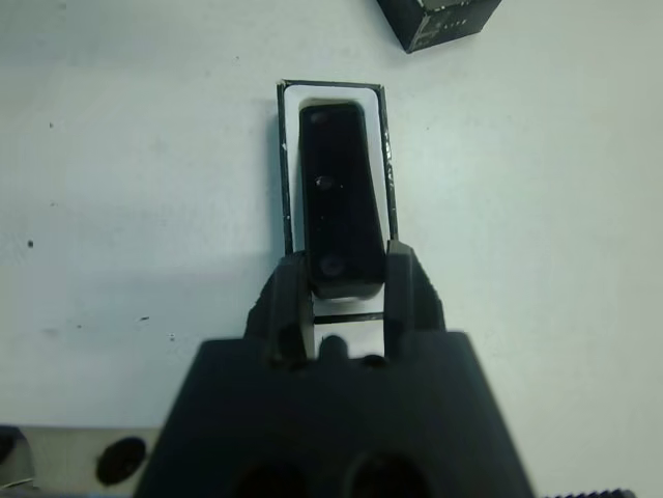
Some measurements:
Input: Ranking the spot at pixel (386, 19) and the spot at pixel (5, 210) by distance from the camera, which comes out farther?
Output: The spot at pixel (386, 19)
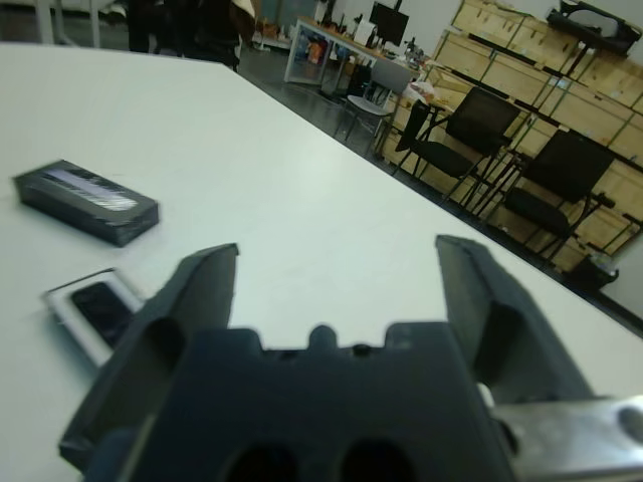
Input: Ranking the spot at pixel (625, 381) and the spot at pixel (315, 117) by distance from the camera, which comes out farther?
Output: The spot at pixel (315, 117)
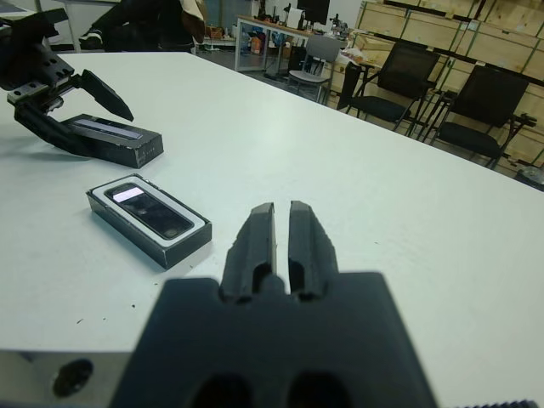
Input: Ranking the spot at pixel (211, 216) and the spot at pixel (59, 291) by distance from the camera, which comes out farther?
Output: The spot at pixel (211, 216)
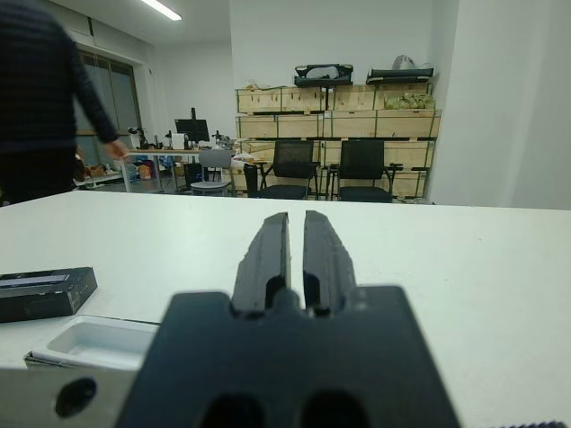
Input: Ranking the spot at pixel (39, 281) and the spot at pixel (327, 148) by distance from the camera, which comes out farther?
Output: The spot at pixel (327, 148)
